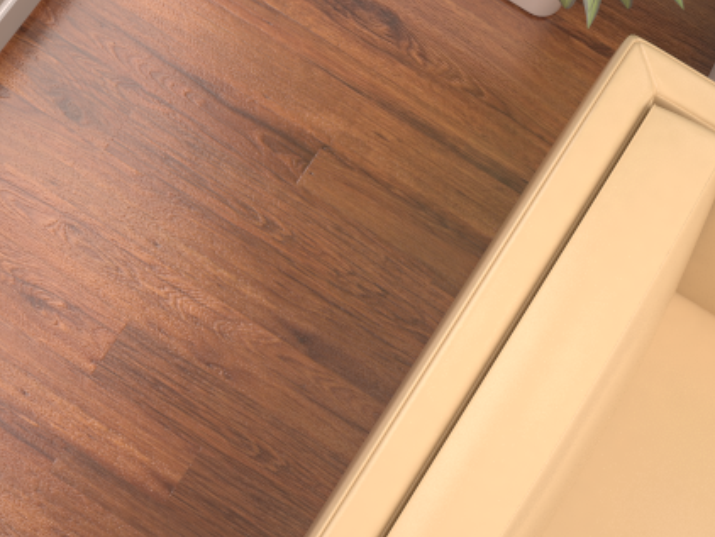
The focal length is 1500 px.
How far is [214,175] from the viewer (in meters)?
2.85

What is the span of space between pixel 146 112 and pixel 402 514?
1247 millimetres

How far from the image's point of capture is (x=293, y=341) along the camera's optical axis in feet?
9.11

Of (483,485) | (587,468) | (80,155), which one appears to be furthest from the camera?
(80,155)

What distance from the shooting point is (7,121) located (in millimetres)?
2837

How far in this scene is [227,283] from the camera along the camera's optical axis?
2794 mm

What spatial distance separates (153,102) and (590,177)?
1.10 m

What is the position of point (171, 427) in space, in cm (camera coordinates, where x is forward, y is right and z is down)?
(270, -34, 29)

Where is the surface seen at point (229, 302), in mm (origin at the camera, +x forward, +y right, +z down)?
(2784, -239, 63)

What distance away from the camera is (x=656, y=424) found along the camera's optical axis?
93.9 inches

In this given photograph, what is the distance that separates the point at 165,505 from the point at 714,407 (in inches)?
38.2

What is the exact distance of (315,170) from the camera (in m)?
2.88

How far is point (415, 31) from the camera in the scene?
118 inches

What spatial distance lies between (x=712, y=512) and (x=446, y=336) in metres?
0.63

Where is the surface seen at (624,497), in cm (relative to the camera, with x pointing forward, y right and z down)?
(234, 42, 36)

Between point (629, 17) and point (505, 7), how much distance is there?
254mm

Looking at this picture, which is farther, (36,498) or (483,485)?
(36,498)

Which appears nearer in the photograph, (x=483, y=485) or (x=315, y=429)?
(x=483, y=485)

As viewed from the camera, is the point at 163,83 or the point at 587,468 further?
the point at 163,83

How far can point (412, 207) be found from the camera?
288 centimetres

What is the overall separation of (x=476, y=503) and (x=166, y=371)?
989 millimetres

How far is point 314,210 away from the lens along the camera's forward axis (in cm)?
285

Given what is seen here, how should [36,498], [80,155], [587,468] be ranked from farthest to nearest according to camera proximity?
[80,155] > [36,498] > [587,468]
